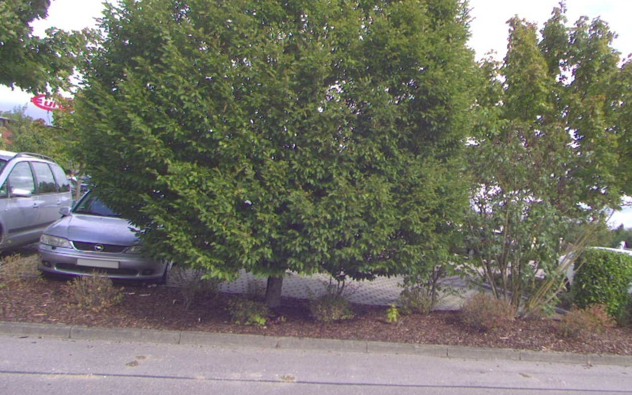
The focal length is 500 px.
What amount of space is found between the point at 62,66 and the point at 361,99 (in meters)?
8.77

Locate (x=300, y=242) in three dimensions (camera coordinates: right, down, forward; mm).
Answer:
(-142, 439, 4990)

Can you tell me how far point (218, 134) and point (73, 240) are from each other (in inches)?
124

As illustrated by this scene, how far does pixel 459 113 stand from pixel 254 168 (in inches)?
93.5

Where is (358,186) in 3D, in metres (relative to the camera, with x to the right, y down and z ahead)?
(0.51, -0.12, 5.87)

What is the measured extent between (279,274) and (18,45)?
24.4 ft

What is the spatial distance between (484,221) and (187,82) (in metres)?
3.85

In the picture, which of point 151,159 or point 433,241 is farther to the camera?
point 433,241

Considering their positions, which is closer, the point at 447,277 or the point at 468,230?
the point at 468,230

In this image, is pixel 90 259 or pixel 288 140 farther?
pixel 90 259

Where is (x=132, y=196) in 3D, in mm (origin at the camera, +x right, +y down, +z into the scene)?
(-1862, -3, 5294)

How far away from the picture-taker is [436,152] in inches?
230

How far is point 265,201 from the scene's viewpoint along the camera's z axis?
4875mm

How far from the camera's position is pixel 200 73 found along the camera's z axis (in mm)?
4858

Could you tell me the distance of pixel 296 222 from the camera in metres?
4.87

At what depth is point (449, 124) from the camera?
571 centimetres

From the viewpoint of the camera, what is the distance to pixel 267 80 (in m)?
4.81

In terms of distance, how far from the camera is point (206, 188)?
16.2 ft

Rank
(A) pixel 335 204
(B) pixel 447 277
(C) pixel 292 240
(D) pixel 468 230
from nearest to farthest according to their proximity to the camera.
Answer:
(C) pixel 292 240 → (A) pixel 335 204 → (D) pixel 468 230 → (B) pixel 447 277

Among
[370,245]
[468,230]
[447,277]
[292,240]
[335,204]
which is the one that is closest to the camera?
[292,240]

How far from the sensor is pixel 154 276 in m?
7.08

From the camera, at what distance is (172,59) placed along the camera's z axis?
4674mm

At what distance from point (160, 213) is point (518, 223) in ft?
14.2
